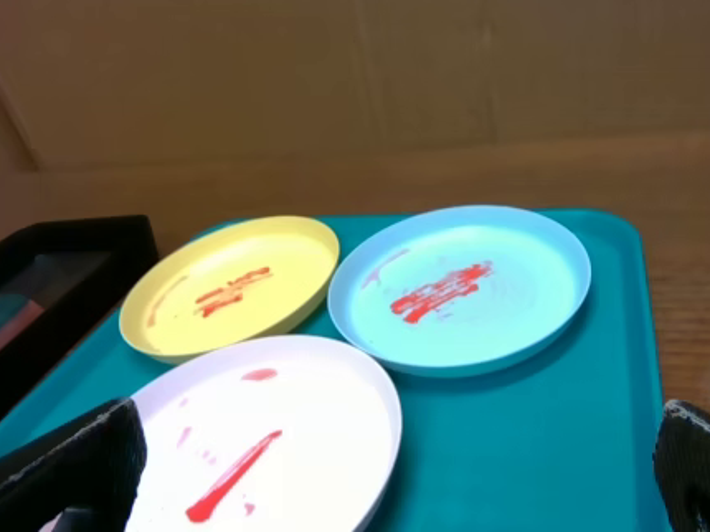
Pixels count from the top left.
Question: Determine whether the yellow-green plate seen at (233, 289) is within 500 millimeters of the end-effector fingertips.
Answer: yes

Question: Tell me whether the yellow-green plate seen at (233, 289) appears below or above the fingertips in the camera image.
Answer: above

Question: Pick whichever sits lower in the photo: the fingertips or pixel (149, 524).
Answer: pixel (149, 524)

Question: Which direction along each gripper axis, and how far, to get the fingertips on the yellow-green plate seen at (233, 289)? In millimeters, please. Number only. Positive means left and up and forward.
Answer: 144, -167, 330

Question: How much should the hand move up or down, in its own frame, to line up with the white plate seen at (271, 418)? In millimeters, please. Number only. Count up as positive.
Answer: -165

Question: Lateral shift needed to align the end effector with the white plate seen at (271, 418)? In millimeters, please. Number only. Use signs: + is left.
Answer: 76

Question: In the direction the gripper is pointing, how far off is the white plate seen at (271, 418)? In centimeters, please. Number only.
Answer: 17.4

